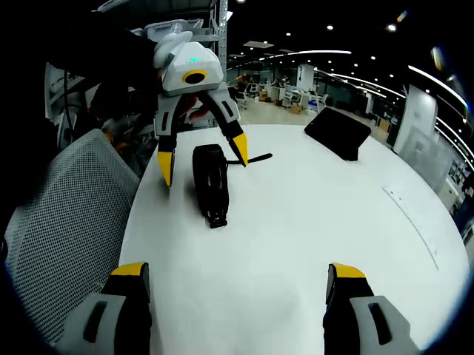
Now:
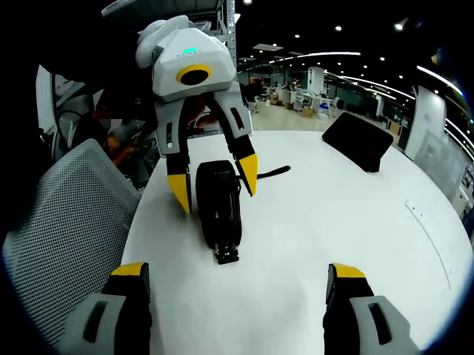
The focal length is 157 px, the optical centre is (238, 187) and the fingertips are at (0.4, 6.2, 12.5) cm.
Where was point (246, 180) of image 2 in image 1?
[239, 152]
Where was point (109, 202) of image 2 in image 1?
[112, 185]
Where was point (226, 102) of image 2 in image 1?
[217, 97]
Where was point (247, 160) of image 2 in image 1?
[238, 139]
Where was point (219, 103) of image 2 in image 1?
[212, 97]
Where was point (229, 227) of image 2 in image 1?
[219, 193]
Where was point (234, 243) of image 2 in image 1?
[223, 210]
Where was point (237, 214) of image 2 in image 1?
[225, 185]
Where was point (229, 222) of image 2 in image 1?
[219, 190]
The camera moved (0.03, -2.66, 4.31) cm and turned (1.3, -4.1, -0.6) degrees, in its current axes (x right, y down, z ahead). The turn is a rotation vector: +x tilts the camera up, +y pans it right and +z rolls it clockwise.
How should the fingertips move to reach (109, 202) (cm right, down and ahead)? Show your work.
Same point in image 1: (112, 185)
Lens distortion: too large to triangulate
Depth ≈ 20.4 cm
Right of the camera ≈ -22.6 cm
Down from the camera ≈ 2.7 cm
From the fingertips = (right, down, depth) - fingertips = (-22.6, 2.7, 20.4) - (0.4, 6.2, 12.5) = (-23.0, -3.5, 7.9) cm
Would closing now pinch that exact spot? no
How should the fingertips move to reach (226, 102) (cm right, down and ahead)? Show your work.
Same point in image 1: (217, 97)
Lens distortion: too large to triangulate
Depth ≈ 14.4 cm
Right of the camera ≈ -1.3 cm
Down from the camera ≈ -8.7 cm
From the fingertips = (right, down, depth) - fingertips = (-1.3, -8.7, 14.4) - (0.4, 6.2, 12.5) = (-1.7, -14.9, 1.9) cm
Would closing now pinch that exact spot? no
